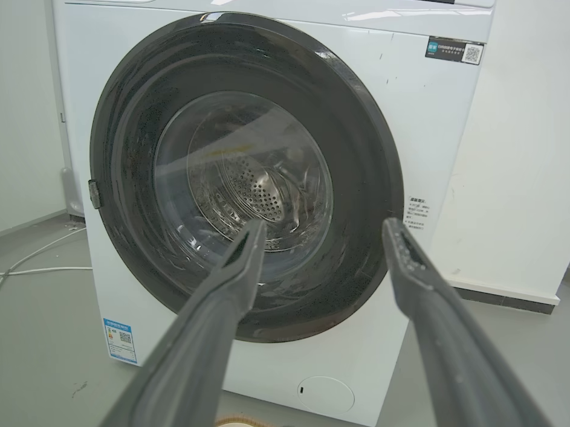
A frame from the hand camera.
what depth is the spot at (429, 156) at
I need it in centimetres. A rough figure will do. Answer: 39 centimetres.
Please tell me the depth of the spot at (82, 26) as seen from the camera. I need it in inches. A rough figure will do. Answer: 18 inches.
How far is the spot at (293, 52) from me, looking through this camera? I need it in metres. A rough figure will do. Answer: 0.36 metres.
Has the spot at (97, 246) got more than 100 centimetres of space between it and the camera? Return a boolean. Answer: False
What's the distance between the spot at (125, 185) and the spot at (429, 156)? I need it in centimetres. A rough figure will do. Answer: 48 centimetres.
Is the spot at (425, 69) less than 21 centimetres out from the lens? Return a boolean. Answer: False
